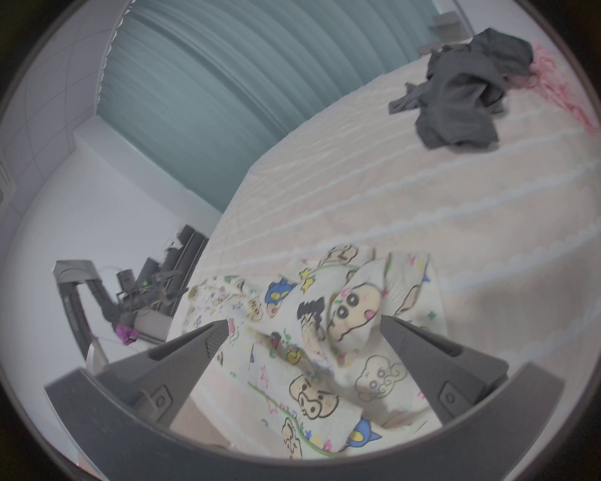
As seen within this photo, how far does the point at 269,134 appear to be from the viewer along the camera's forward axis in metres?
1.373

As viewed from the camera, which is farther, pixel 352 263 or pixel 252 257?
pixel 252 257

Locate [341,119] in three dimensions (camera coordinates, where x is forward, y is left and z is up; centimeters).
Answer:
(54.1, -16.3, 48.0)

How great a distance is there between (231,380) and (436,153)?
0.492 m

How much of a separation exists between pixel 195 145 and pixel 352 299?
2.174 metres

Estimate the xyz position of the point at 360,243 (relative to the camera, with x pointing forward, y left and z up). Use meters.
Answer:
(0.207, -0.080, -0.003)

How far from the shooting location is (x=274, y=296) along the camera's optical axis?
8.34 inches

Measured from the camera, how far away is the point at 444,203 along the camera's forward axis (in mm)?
148

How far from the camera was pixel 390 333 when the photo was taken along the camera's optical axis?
3.15 inches

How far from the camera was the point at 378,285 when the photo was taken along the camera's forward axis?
0.116 metres

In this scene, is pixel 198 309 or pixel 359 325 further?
pixel 198 309

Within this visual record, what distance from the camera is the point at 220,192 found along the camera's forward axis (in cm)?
211.6

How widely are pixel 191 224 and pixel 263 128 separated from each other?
1637 millimetres

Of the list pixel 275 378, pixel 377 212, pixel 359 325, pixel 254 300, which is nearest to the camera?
pixel 359 325

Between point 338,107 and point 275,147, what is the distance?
56.4 centimetres

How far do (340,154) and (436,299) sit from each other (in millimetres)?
382

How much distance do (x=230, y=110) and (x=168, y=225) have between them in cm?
168.7

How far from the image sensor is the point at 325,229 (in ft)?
0.875

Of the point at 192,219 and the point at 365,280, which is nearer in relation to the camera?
the point at 365,280

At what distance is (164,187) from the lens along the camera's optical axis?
1786 mm

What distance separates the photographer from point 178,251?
1.837 meters

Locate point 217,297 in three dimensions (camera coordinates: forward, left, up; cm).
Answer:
(34.7, 19.6, -13.5)

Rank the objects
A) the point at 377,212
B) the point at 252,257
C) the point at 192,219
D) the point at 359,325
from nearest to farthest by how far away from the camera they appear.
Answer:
1. the point at 359,325
2. the point at 377,212
3. the point at 252,257
4. the point at 192,219
